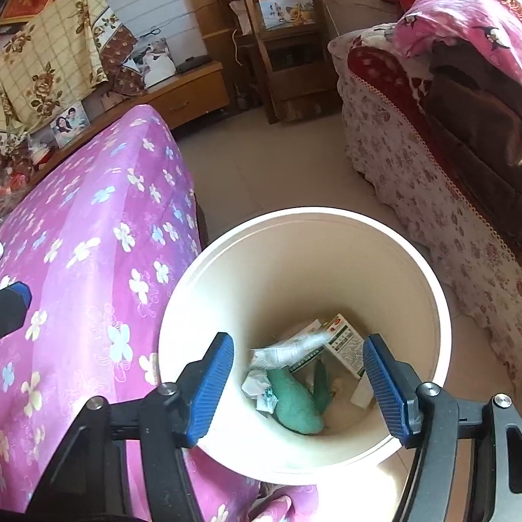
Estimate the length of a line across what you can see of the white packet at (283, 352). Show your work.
Real span ≈ 12.6 cm
Edge pixels: (251, 364), (331, 337)
Span in the image = sqrt((331 - 251)^2 + (364 - 337)^2) = 84 px
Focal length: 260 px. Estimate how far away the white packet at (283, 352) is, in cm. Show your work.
Distance = focal length * real span / span in the image = 260 * 12.6 / 84 = 39.0 cm
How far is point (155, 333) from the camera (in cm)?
24.9
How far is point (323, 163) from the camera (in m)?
0.936
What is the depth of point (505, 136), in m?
0.219
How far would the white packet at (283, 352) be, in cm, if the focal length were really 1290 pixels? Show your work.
Distance = focal length * real span / span in the image = 1290 * 12.6 / 84 = 193.5 cm
